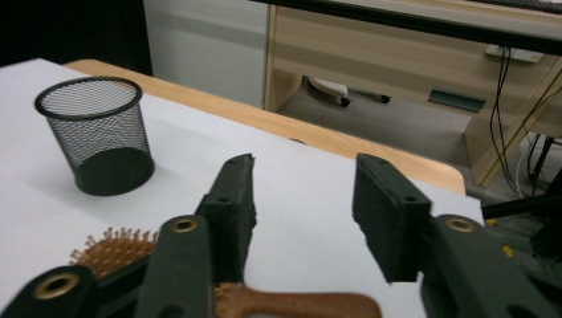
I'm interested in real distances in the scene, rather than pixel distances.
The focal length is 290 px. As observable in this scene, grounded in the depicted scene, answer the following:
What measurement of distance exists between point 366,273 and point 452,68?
4.047ft

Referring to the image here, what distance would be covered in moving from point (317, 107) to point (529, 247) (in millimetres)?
1282

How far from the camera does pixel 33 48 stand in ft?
3.704

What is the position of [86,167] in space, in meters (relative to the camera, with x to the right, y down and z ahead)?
(-0.190, 0.009, 0.281)

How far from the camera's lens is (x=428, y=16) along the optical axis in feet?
3.580

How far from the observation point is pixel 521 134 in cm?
121.0

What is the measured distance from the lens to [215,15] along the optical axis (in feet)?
4.830

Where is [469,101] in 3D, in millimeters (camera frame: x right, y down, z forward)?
(821, -248, 1240)

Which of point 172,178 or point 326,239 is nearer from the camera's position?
point 326,239

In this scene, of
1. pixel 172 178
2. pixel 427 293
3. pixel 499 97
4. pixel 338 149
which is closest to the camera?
pixel 427 293

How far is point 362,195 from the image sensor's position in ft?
0.308

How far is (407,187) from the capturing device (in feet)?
0.256

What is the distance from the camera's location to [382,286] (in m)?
0.251

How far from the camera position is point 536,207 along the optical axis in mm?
1024

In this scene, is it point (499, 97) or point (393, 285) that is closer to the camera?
point (393, 285)

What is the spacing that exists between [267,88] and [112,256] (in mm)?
1476

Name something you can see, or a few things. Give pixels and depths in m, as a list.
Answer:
- cup (100, 135): 0.265 m
- handle (298, 304): 0.217 m

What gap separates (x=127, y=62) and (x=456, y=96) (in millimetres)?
1665
